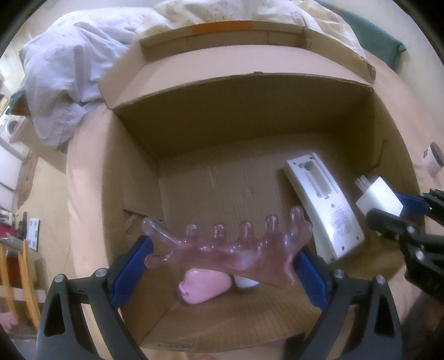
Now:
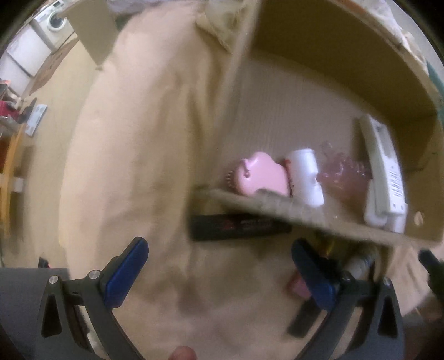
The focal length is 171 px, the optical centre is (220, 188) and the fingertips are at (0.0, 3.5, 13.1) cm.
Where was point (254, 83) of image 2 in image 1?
[171, 202]
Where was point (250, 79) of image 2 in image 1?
[167, 199]
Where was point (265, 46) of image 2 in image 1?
[170, 153]
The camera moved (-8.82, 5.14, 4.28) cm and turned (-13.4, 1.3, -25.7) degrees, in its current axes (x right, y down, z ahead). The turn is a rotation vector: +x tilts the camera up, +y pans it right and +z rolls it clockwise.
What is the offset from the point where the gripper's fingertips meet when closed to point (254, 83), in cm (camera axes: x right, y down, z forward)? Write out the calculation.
In image 1: (171, 202)
Lens distortion: too large to triangulate
Estimated depth ≈ 14.8 cm
Right of the camera ≈ 3.5 cm
Down from the camera ≈ -10.7 cm
Offset = (right, down, depth) - fingertips = (3.5, -10.7, 14.8) - (0.0, 3.5, 13.1) = (3.5, -14.2, 1.7) cm
If I closed now, would that point be between the fingertips? no
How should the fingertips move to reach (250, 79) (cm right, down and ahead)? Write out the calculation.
In image 1: (167, 199)
Lens distortion: too large to triangulate
Estimated depth ≈ 14.8 cm
Right of the camera ≈ 3.1 cm
Down from the camera ≈ -11.1 cm
Offset = (right, down, depth) - fingertips = (3.1, -11.1, 14.8) - (0.0, 3.5, 13.1) = (3.1, -14.6, 1.7) cm
If I closed now, would that point be between the fingertips? no
